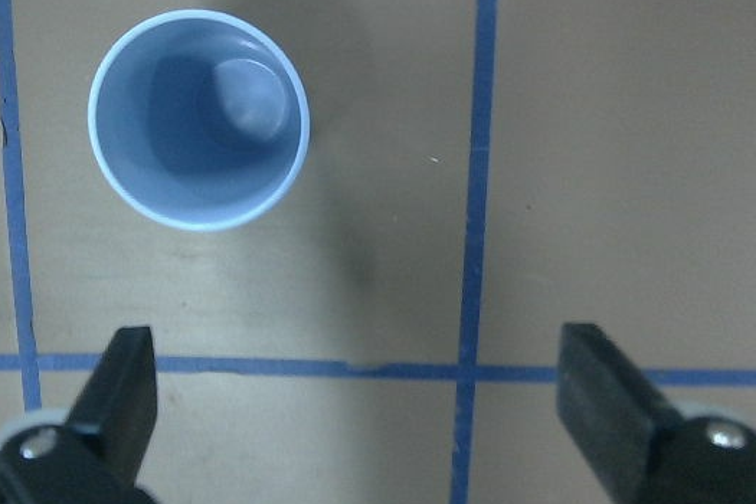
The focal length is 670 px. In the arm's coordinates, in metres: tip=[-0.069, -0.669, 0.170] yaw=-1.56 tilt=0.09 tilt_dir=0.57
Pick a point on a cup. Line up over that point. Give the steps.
Cup: at (198, 108)
Spot straight below the gripper: (356, 204)
Gap right in the picture ~ -0.079 m
Gap up in the picture ~ 0.050 m
Picture right, in the arm's axes = (cos(yaw), sin(yaw)) = (cos(-1.56), sin(-1.56)) = (0.011, -1.000)
Picture up, in the arm's axes = (-sin(yaw), cos(yaw)) = (1.000, 0.011)
Move = gap right * picture right + gap up * picture up = -0.079 * (0.011, -1.000) + 0.050 * (1.000, 0.011) = (0.049, 0.080) m
Goal = tip + move = (-0.069, -0.669) + (0.049, 0.080) = (-0.020, -0.589) m
Length of the move = sqrt(0.049**2 + 0.080**2) = 0.094 m
Lined up already (within 0.02 m)? 0.094 >= 0.02, so no
